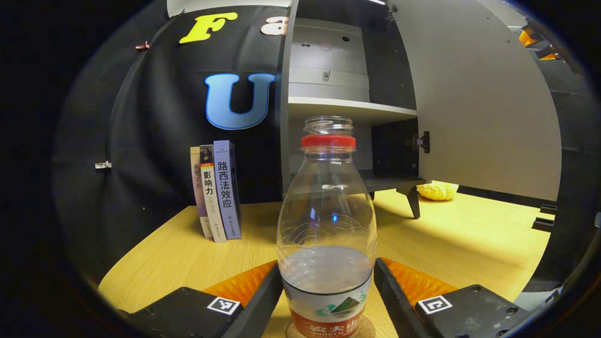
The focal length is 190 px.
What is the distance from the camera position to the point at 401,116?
417 millimetres

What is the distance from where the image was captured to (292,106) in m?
0.37

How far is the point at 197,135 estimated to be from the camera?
686 mm

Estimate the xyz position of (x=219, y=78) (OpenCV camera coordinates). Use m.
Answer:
(-0.373, -0.449, 0.679)

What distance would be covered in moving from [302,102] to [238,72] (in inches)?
22.62

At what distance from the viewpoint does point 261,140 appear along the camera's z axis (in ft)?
2.44

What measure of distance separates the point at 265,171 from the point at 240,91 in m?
0.41

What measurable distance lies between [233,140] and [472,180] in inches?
30.97

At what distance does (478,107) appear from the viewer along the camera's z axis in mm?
219

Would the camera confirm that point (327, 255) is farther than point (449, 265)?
No

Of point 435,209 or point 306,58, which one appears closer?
point 435,209

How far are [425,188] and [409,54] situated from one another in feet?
1.76

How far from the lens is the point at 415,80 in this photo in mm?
389

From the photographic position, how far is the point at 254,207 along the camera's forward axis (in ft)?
2.22

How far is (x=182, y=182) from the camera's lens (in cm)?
68.9

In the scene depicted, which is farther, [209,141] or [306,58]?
[209,141]

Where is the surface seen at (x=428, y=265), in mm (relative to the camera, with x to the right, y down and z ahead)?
(219, 197, 232)

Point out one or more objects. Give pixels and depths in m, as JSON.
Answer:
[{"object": "wooden table", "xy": [464, 241], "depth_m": 0.265}, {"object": "bottle", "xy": [328, 235], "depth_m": 0.097}, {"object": "cabinet", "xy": [330, 90], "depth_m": 0.640}, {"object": "pale shelf", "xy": [347, 110], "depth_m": 0.389}]
